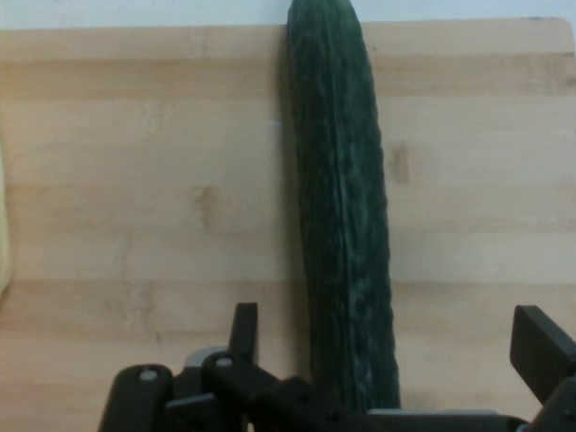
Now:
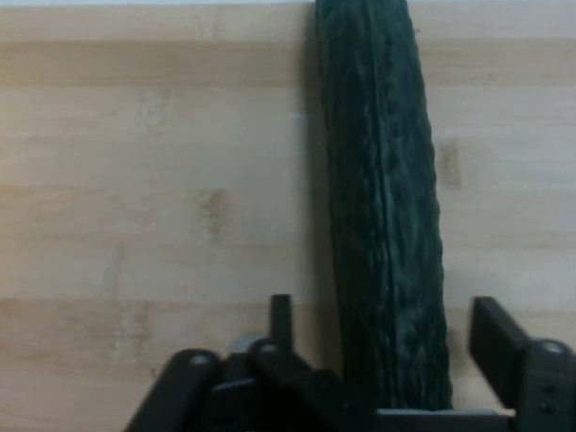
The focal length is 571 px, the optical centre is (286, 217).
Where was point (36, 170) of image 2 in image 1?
[54, 171]
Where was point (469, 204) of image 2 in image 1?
[416, 195]
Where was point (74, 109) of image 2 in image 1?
[85, 119]
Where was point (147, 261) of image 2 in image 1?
[150, 246]
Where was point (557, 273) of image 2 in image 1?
[487, 251]
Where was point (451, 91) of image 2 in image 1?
[402, 100]
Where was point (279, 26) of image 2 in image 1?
[257, 45]
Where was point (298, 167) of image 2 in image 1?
[275, 166]
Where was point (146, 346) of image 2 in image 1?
[151, 316]
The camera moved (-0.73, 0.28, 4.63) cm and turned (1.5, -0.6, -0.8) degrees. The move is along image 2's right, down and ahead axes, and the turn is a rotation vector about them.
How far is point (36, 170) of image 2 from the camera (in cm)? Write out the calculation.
Same point in image 1: (54, 171)
Lens distortion: small
Without the rotation = (54, 171) rotated by (-1.5, 0.6, 0.8) degrees = (62, 183)
Parallax in x = 62 - 36 = 26 px
Pixels from centre = 62 - 286 = -224 px
Depth = (focal length × move right - pixels from centre × move ahead) / parallax = (571 × (-0.73) - (-224) × 4.63) / 26 = (-416.83 - (-1037.12)) / 26 = 620.29 / 26 = 23.9 cm
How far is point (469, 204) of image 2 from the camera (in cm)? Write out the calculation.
Same point in image 1: (416, 195)
Lens distortion: small
Without the rotation = (416, 195) rotated by (-1.5, 0.6, 0.8) degrees = (422, 212)
Parallax in x = 422 - 469 = -47 px
Pixels from centre = 422 - 286 = 136 px
Depth = (focal length × move right - pixels from centre × move ahead) / parallax = (571 × (-0.73) - 136 × 4.63) / (-47) = (-416.83 - 629.68) / (-47) = -1046.51 / (-47) = 22.3 cm
